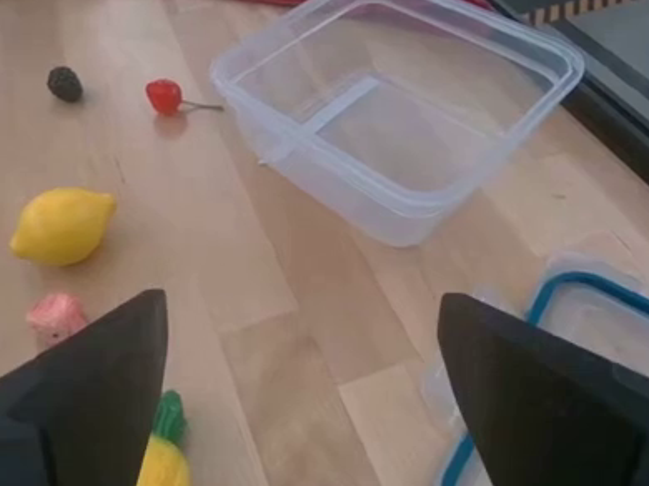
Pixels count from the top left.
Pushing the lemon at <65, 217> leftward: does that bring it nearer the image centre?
no
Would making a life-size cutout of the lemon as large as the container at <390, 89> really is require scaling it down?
no
